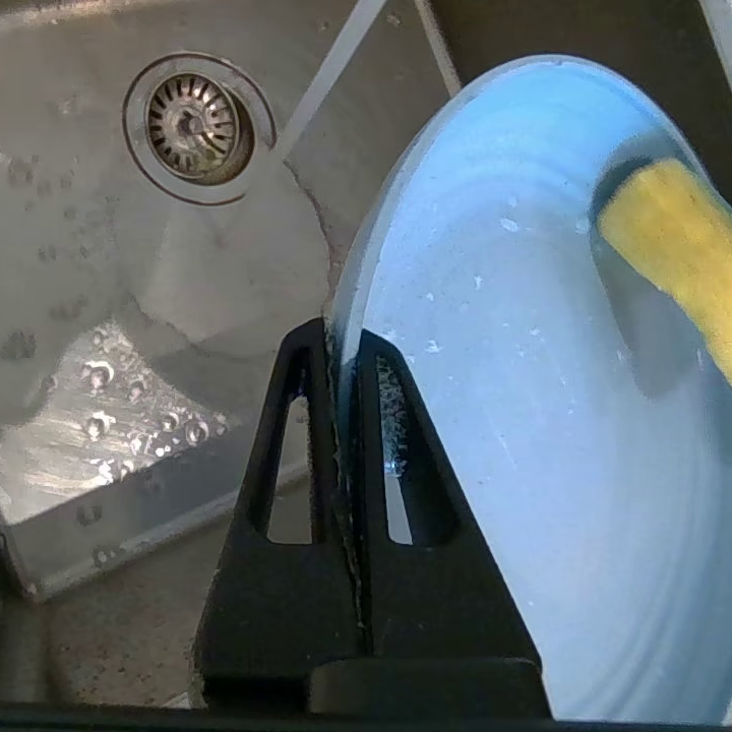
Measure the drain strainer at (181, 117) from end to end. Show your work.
True span ≈ 10.1 cm
Edges: (131, 87), (253, 161)
Span in pixels = sqrt((253 - 131)^2 + (161 - 87)^2) = 143 px
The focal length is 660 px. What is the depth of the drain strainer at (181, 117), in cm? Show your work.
Depth = focal length * true span / span in pixels = 660 * 10.1 / 143 = 46.6 cm
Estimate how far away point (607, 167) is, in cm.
19.2
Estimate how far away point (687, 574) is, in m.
0.213
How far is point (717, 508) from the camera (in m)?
0.217
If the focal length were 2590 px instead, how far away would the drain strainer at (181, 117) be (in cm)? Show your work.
Depth = focal length * true span / span in pixels = 2590 * 10.1 / 143 = 182.9 cm
